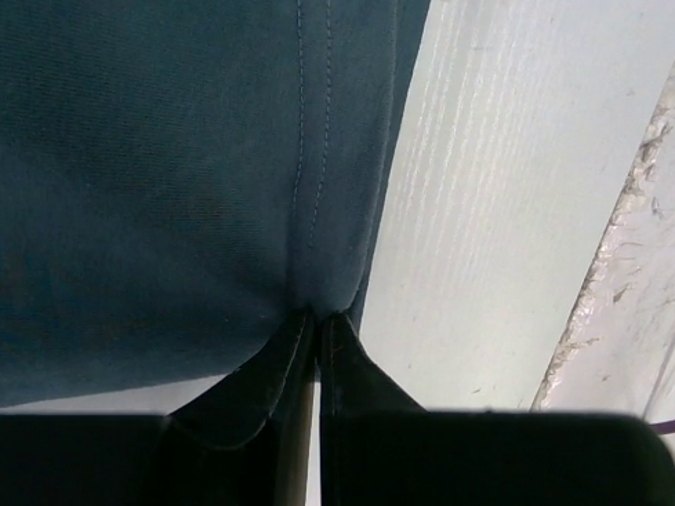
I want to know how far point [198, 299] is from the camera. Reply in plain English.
Maybe 0.141 metres.
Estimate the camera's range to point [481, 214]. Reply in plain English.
Looks like 0.177 metres.
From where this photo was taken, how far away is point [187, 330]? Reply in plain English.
About 0.143 metres from the camera.
